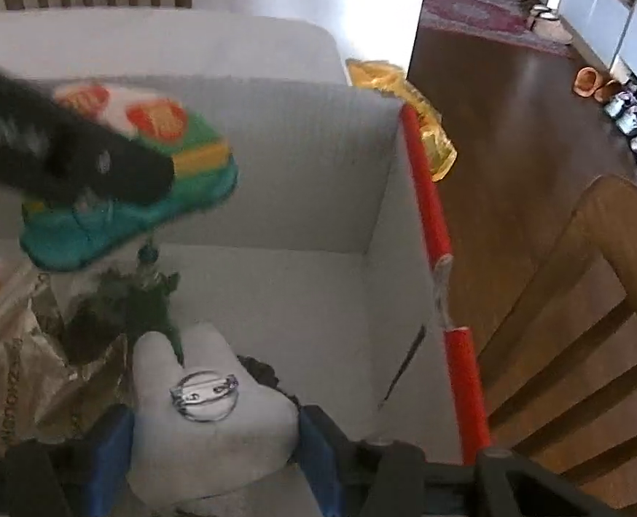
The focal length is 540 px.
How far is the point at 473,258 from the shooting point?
4.502 feet

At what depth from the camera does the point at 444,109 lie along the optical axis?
5.916 ft

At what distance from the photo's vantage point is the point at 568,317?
49.09 inches

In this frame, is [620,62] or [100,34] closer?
[100,34]

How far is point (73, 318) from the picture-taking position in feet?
0.67

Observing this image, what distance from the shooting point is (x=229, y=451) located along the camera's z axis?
12.7cm

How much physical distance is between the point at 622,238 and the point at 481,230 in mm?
1080

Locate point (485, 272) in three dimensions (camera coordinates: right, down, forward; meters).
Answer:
(0.430, 0.031, 1.345)

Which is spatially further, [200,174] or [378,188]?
[378,188]

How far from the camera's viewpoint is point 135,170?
13.0cm

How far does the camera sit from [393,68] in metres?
1.27

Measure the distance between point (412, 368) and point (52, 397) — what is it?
140 mm

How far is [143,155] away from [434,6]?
8.371 ft

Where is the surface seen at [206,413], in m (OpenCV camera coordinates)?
(-0.027, 0.038, 0.129)

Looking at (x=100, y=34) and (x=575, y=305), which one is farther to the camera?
(x=575, y=305)

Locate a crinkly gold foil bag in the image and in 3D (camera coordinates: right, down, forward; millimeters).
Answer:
(19,378), at (-117, 47, 188)

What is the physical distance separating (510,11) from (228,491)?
287.6cm

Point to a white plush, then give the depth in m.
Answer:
(212, 421), 0.128 m

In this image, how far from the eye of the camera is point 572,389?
1.11 metres
